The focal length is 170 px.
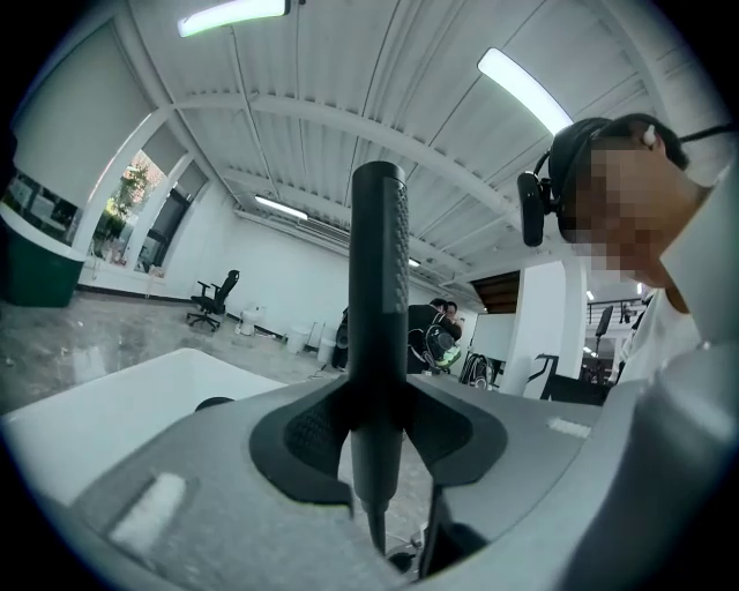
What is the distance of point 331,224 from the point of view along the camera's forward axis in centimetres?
373.9

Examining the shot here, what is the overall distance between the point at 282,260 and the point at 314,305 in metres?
1.39

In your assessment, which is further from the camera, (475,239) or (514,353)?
(475,239)

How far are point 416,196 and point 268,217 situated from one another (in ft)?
11.77

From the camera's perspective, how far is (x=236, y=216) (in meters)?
3.67

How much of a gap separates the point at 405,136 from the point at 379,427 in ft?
6.72

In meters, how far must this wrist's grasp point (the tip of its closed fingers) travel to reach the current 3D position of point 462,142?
2.01

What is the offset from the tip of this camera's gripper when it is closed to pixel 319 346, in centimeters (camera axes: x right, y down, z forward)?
(-113.2, 115.0, 345.6)

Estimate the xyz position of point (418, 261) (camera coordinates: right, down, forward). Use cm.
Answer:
(98.0, -62.1, 352.1)

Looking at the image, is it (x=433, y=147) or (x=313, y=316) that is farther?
(x=313, y=316)

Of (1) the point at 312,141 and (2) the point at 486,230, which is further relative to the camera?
(2) the point at 486,230

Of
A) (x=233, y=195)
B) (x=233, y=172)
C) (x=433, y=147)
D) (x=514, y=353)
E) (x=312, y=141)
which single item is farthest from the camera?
(x=233, y=195)

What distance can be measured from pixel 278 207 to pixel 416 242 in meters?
2.73

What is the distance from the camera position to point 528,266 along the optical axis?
7.137 ft

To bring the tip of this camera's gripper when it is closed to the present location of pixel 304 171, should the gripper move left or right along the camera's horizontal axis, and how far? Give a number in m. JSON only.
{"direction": "left", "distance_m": 1.062}

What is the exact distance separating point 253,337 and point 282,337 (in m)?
0.73

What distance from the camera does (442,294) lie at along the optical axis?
4462mm

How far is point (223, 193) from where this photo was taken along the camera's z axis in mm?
2911

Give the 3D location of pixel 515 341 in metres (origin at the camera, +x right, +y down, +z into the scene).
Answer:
(2.138, 0.743, 2.097)

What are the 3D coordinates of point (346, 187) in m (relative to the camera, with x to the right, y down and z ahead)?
(-0.380, -1.613, 2.454)

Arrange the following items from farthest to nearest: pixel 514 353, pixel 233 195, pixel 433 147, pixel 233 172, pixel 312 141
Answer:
1. pixel 233 195
2. pixel 233 172
3. pixel 514 353
4. pixel 312 141
5. pixel 433 147

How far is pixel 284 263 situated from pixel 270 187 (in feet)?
6.04

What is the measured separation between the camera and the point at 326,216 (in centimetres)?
353.3

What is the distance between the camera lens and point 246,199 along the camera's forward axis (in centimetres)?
342.2

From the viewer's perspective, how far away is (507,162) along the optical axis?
1178mm

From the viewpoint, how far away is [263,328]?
3.71 m

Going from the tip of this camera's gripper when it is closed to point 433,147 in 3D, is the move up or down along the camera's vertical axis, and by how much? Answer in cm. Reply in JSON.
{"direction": "up", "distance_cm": 149.9}
